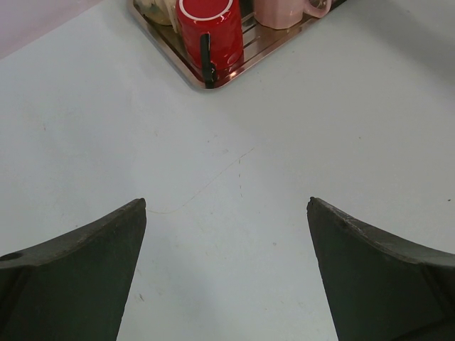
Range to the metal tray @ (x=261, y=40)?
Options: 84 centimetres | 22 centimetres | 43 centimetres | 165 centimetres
43 centimetres
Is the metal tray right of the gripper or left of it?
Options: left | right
right
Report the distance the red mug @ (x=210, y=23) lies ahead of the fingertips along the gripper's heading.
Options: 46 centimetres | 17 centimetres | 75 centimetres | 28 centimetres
28 centimetres
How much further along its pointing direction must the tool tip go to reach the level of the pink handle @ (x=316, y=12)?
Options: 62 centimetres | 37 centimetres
37 centimetres
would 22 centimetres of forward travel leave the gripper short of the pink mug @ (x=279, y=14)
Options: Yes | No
Yes
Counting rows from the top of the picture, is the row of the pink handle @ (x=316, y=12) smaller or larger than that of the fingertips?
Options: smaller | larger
smaller
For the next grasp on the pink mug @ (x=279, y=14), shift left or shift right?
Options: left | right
right
